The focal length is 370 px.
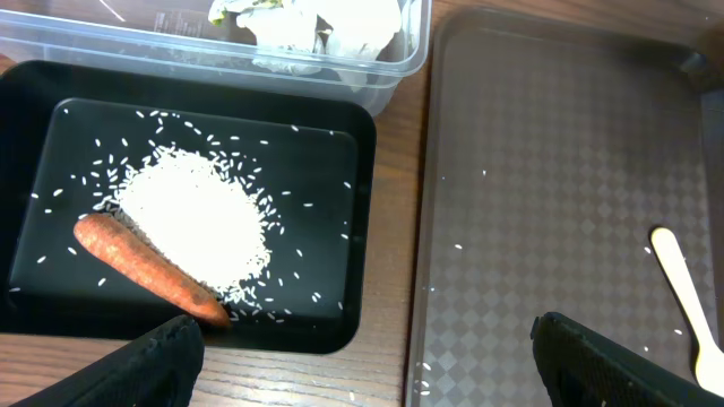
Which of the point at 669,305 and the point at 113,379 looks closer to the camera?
the point at 113,379

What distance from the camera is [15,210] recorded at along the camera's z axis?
0.893 feet

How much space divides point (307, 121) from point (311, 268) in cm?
12.2

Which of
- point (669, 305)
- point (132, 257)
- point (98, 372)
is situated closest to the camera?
point (98, 372)

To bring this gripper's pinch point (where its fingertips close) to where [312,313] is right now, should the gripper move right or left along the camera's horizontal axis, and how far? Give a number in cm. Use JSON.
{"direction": "left", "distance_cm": 4.0}

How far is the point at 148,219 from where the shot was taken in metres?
0.287

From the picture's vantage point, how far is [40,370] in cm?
26.3

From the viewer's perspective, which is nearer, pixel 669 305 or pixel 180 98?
pixel 180 98

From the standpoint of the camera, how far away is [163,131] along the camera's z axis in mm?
301

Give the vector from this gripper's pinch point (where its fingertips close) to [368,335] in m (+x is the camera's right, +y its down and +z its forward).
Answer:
(0.003, 0.072, 0.200)

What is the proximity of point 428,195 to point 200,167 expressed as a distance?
0.191m

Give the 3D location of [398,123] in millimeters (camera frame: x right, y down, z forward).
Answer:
(30, -72, 331)

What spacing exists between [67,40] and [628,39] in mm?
478

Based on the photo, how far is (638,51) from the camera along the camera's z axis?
37.1 cm

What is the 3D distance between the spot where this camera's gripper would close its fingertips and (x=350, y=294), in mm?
202

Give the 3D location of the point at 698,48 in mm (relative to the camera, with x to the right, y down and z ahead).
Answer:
(354, -166, 387)

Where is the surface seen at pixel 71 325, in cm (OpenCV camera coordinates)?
(-21.0, 8.6, 26.0)

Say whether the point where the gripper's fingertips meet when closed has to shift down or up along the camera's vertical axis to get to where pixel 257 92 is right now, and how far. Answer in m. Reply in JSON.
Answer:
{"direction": "up", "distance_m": 0.120}

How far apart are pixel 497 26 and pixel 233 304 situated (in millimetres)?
350

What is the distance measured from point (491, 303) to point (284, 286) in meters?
0.172

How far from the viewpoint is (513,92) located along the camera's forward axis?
1.144ft

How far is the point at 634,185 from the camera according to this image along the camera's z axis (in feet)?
1.133

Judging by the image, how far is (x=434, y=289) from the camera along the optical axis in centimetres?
30.5

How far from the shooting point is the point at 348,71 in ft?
0.808

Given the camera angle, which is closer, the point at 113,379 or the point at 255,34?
the point at 113,379

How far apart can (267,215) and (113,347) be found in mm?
149

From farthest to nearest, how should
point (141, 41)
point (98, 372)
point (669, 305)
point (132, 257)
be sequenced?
point (669, 305), point (132, 257), point (141, 41), point (98, 372)
